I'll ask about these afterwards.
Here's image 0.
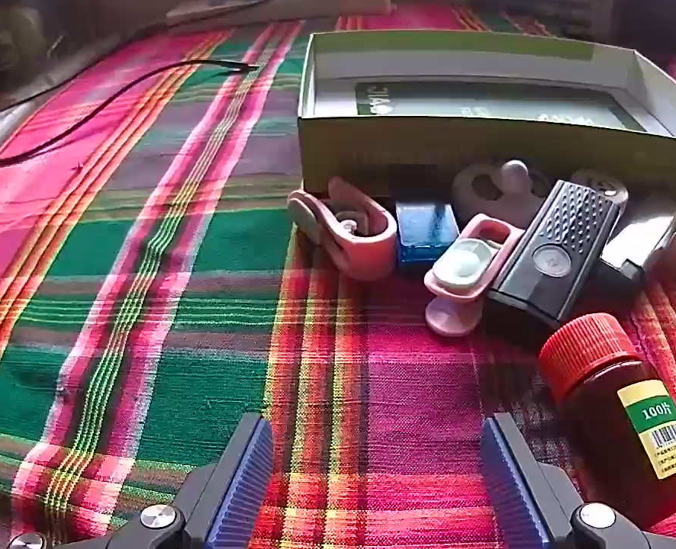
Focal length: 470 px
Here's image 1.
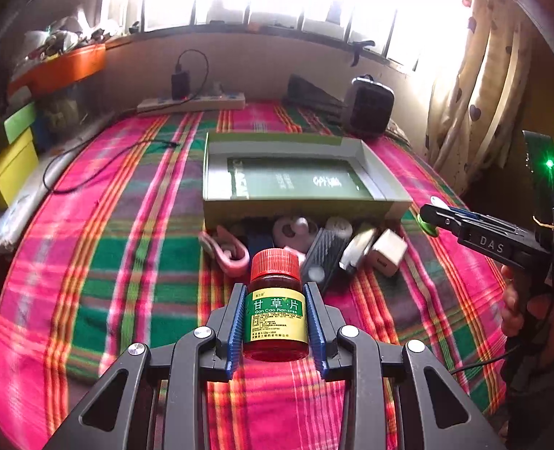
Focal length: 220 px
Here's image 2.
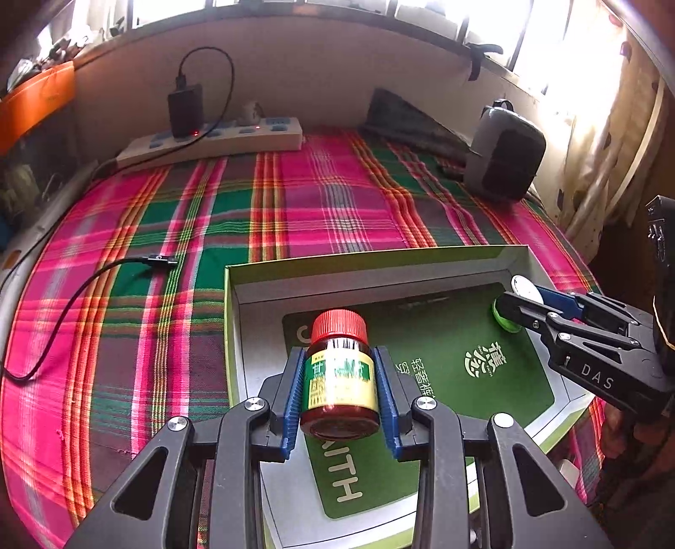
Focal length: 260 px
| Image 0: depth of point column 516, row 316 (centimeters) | 13.2 |
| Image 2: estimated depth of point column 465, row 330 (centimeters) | 16.7 |
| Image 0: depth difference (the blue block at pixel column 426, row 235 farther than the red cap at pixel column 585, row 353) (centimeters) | 5.2 |
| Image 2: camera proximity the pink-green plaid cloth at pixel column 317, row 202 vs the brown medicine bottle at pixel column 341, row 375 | brown medicine bottle |
